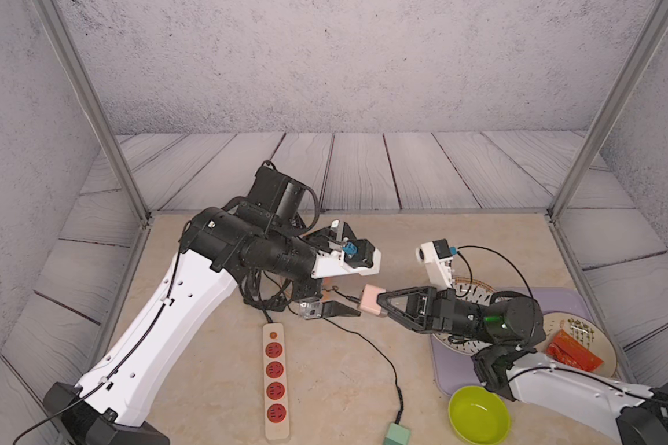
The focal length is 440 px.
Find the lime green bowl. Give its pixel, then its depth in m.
(480, 418), 0.866 m
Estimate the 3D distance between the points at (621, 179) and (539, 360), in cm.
62.7
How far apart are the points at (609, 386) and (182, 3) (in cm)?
95.0
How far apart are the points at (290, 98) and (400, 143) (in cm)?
29.6
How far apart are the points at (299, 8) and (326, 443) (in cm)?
85.1
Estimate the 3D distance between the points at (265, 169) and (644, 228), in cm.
84.6
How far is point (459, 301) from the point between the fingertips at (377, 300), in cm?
12.8
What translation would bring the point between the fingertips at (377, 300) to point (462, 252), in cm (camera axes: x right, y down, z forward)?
14.0, -7.1, 3.7
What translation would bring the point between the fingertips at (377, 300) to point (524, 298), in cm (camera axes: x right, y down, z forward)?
19.6, -0.9, -5.4
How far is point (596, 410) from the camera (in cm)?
50.0
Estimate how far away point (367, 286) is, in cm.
65.9
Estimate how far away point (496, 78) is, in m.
0.973
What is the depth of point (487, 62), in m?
0.946
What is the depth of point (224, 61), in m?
0.945
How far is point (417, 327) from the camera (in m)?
0.639
